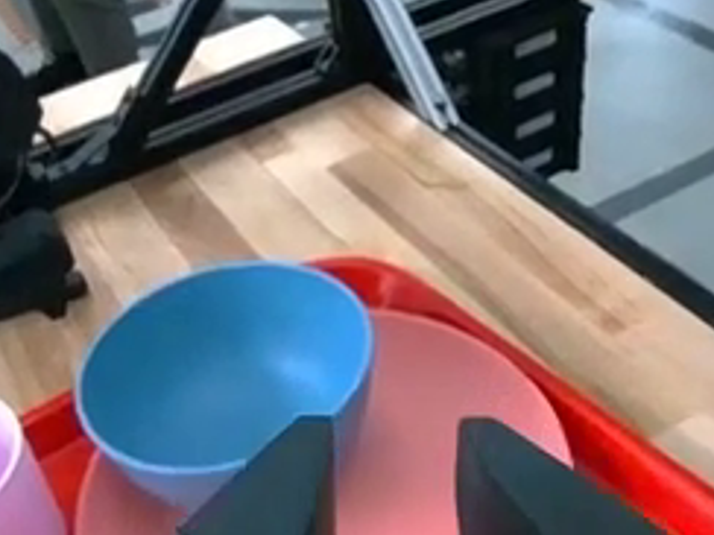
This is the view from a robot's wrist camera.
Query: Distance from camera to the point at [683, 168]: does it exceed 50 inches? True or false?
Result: True
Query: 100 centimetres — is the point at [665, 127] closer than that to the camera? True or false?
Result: False
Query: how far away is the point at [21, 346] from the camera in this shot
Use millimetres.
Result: Maybe 620 millimetres.
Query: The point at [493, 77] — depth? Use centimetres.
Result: The depth is 92.7 centimetres.
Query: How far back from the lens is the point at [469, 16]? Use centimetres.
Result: It's 88.8 centimetres away.
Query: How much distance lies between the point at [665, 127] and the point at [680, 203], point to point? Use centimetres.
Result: Just about 29.6 centimetres.
